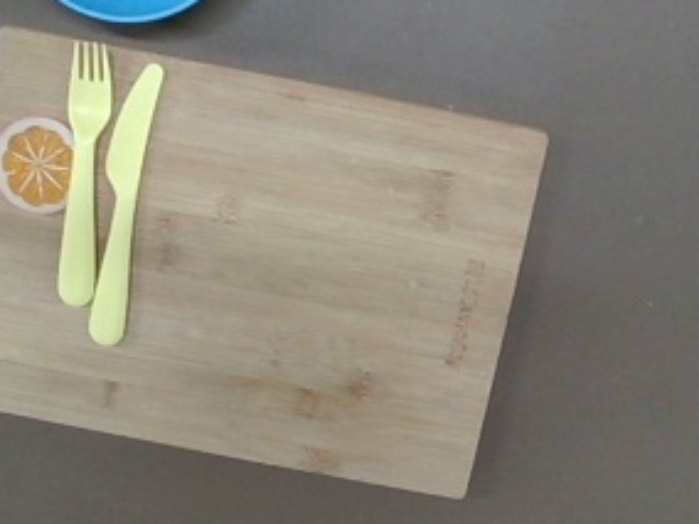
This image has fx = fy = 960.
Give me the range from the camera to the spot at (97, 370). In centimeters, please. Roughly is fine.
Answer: Approximately 59 cm.
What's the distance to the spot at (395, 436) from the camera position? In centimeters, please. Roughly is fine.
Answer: 60 cm, roughly.
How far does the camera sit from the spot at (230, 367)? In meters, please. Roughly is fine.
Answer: It's 0.59 m away.
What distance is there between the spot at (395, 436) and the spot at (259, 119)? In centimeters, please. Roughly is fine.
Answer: That's roughly 21 cm.
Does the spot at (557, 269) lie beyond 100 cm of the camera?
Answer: Nope.
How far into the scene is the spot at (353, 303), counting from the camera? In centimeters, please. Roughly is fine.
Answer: The camera is 58 cm from the spot at (353, 303).
